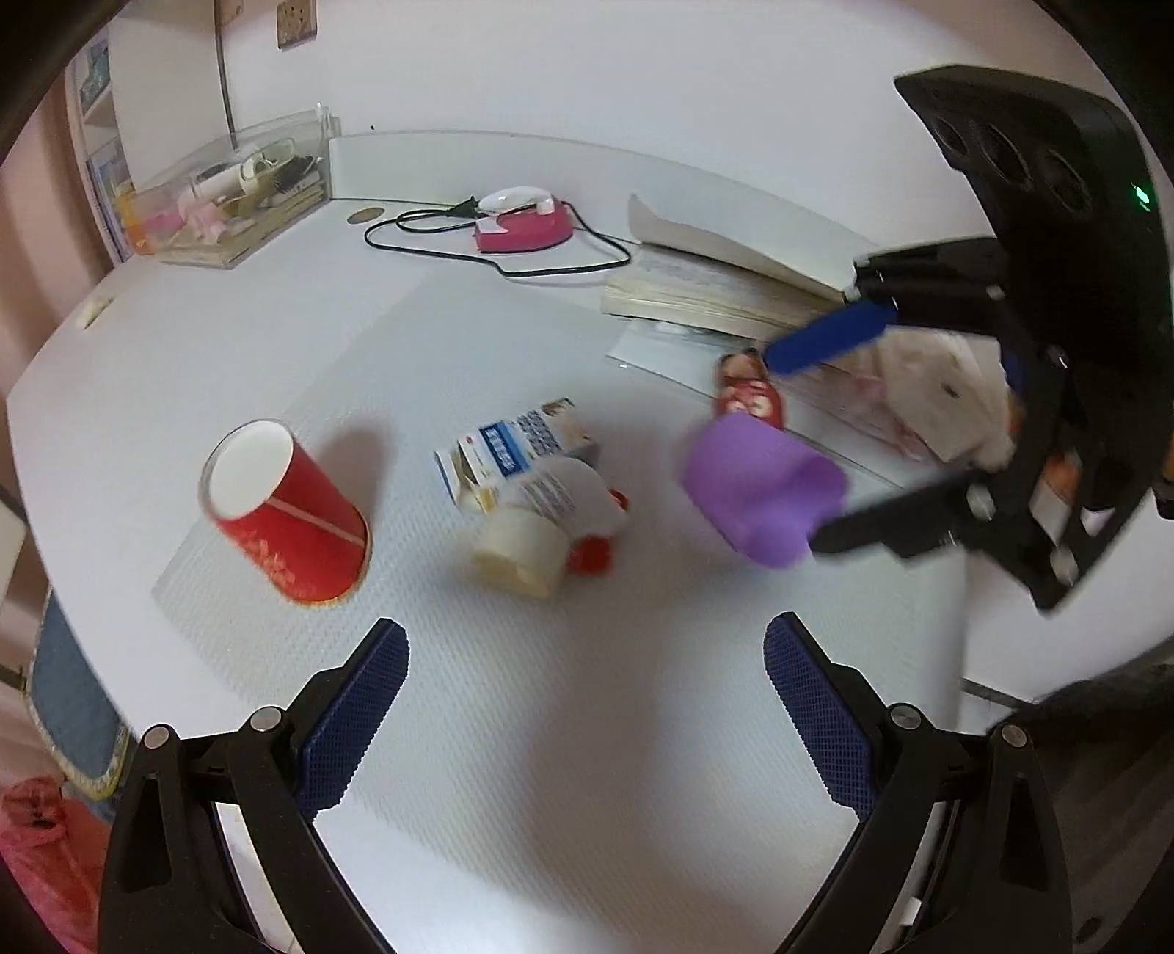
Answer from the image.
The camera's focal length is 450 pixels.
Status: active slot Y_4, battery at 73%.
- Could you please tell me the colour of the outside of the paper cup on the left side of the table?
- The outside of the paper cup is red.
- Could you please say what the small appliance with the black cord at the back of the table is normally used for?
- It looks like an iron, which is normally used for pressing wrinkles out of fabric.
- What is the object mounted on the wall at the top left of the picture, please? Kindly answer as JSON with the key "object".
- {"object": "wall socket"}
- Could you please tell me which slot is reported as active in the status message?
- The active slot is Y_4.
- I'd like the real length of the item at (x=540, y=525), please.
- about 0.076 m
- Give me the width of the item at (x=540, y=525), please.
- about 0.043 m
